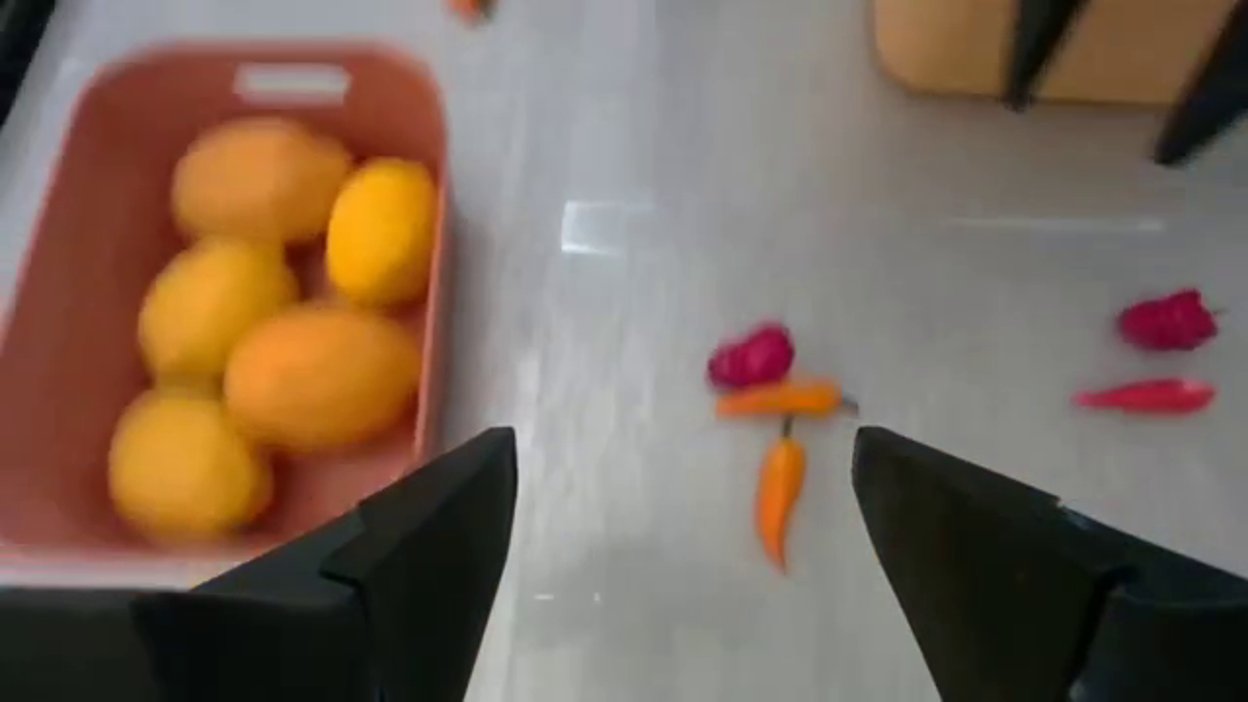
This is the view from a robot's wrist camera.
Question: Tell me how wide the yellow-orange round fruit at (262, 172) is. Answer in centimeters. Digits only.
Answer: 6.8

Question: So how far away from us is the red chili at (1167, 322) in this picture in centimeters? Digits only.
Answer: 27.7

